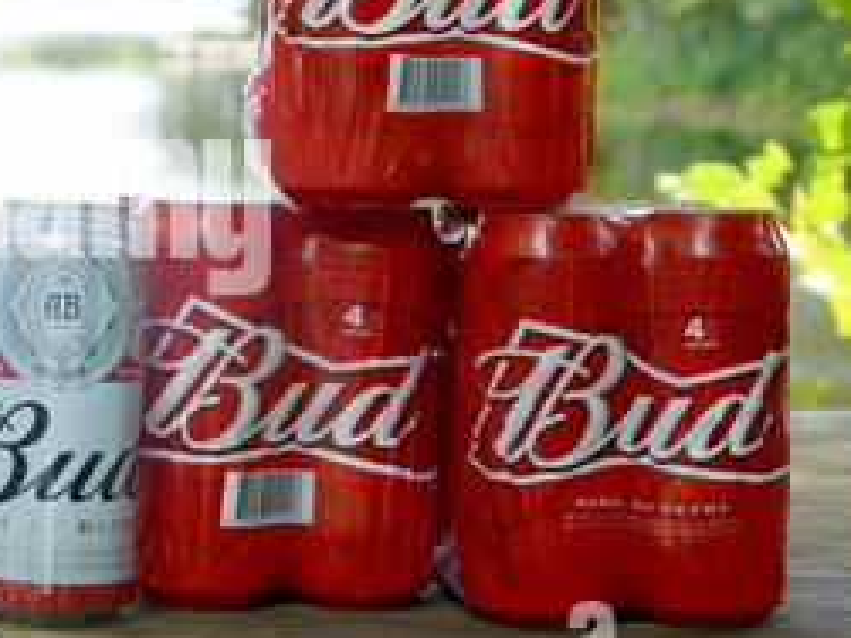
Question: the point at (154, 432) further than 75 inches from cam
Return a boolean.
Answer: False

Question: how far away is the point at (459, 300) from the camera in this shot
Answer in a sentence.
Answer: The camera sees the point at (459, 300) at a depth of 110.9 centimeters.

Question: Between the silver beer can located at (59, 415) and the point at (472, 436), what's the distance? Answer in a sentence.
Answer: Measured in 3D, the distance from the silver beer can located at (59, 415) to the point at (472, 436) is 17.2 centimeters.

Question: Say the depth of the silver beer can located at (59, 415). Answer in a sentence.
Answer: Along the camera's viewing axis, the silver beer can located at (59, 415) is 107.2 centimeters out.

